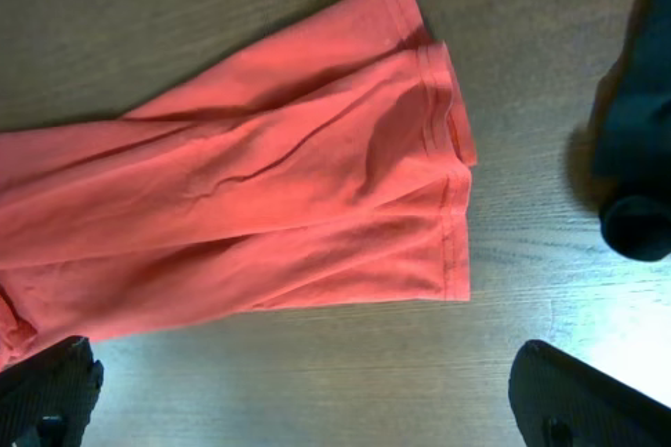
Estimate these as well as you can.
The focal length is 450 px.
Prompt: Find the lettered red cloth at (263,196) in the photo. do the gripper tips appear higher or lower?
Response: The gripper tips are lower in the photo.

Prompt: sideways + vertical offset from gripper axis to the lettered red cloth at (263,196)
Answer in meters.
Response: It's 0.027 m left and 0.045 m down.

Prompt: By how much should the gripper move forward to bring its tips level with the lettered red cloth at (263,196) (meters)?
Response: 0.183 m or so.

